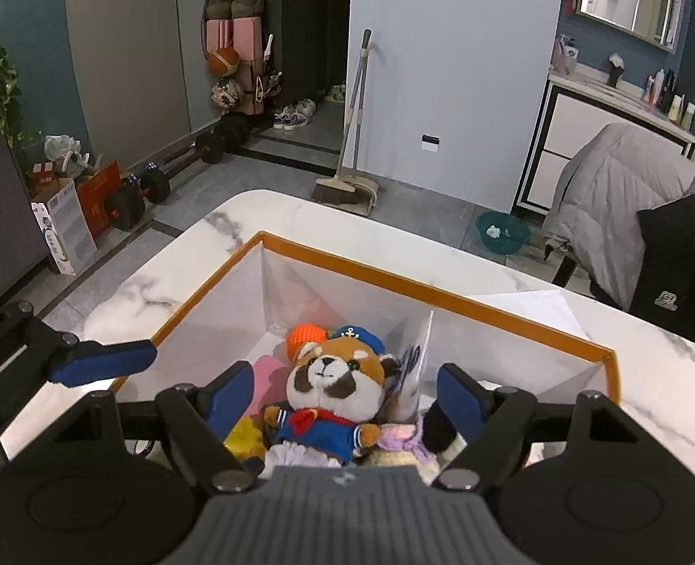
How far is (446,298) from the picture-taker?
0.878 feet

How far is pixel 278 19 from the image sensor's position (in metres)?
2.23

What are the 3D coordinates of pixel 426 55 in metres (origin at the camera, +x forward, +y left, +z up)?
(1.460, -0.347, 0.989)

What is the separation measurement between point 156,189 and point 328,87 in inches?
80.38

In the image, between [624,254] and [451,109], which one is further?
[451,109]

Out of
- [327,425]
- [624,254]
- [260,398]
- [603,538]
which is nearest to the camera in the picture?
[603,538]

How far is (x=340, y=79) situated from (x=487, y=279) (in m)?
3.36

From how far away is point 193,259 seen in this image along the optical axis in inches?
17.91

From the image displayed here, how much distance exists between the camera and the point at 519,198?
5.773 ft

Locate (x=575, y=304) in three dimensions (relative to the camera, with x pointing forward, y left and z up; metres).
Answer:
(0.424, -0.286, -0.028)

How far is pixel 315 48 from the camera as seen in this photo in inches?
107.60

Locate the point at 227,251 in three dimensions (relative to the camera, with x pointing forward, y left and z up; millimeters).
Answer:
(469, 150, 39)

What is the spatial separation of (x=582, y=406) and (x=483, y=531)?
0.05 metres

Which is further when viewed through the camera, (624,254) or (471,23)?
(471,23)

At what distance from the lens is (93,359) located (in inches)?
5.30

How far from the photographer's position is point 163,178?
1805 mm

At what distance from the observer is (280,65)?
2471 mm

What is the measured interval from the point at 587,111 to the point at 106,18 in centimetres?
242.1

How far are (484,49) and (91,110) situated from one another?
1.98 metres

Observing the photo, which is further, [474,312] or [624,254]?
[624,254]

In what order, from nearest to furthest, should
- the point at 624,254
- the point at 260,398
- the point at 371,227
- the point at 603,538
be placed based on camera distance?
1. the point at 603,538
2. the point at 260,398
3. the point at 371,227
4. the point at 624,254

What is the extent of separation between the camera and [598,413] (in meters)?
0.08

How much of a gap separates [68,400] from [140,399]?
168mm
